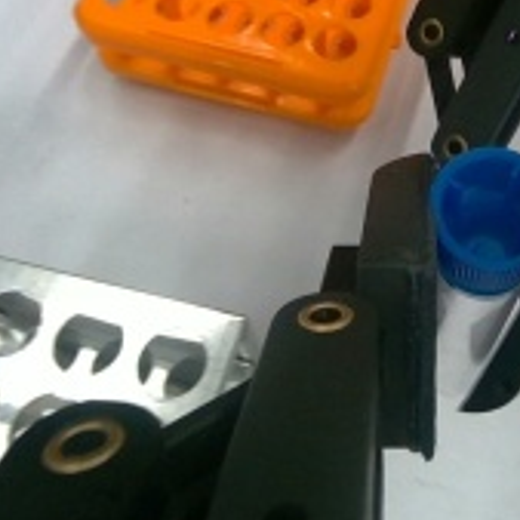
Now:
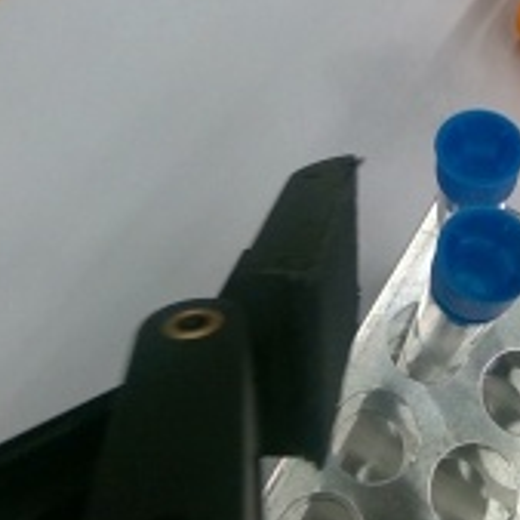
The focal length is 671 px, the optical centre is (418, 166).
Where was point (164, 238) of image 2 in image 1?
out of view
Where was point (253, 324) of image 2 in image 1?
on the gripper
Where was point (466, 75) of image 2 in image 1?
[68, 113]
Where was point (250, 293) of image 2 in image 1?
on the gripper
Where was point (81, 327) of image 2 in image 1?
out of view
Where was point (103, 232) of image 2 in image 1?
out of view
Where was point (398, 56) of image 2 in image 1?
out of view
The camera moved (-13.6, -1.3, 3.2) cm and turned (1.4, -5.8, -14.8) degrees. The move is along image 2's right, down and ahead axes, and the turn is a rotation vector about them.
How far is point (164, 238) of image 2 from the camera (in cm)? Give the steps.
In image 1: out of view, so can't triangulate
Depth ≈ 23.1 cm
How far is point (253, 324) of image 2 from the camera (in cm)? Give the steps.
In image 1: it moves with the camera, so can't triangulate
Depth ≈ 7.3 cm
